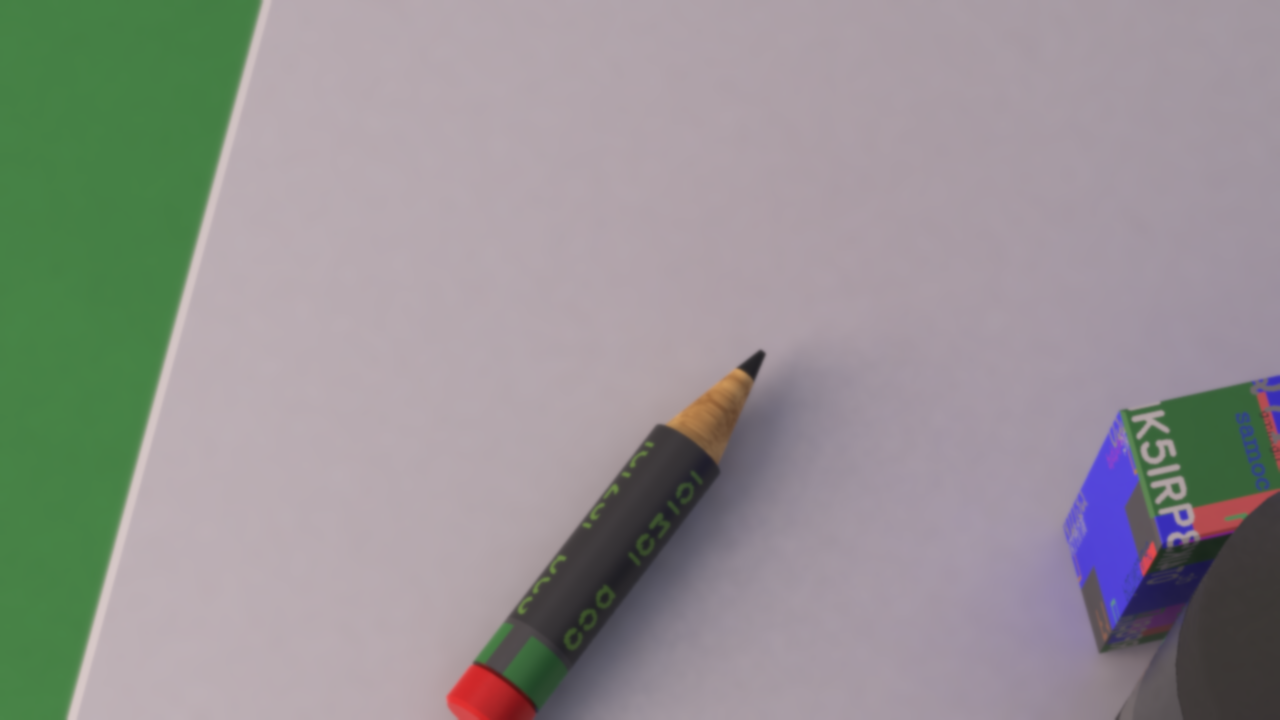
Give me the range from the camera to pixel column 1106, row 490. Answer in inches.
31.7
how far away is pixel column 751, row 333 from the camera in this shot
Answer in inches.
33.9
What's the camera depth reading for pixel column 1194, row 469? Answer in inches.
30.6
Estimate how far from the lens the marker @ column 603, row 558 is. Answer in inches.
32.7
Tell me how far into the scene pixel column 1179, row 595 sits, measured from the camera. Answer in inches.
32.0
From the camera's point of view, is pixel column 1167, row 620 more than 75 in away? Write 1 for yes and 0 for no.
0
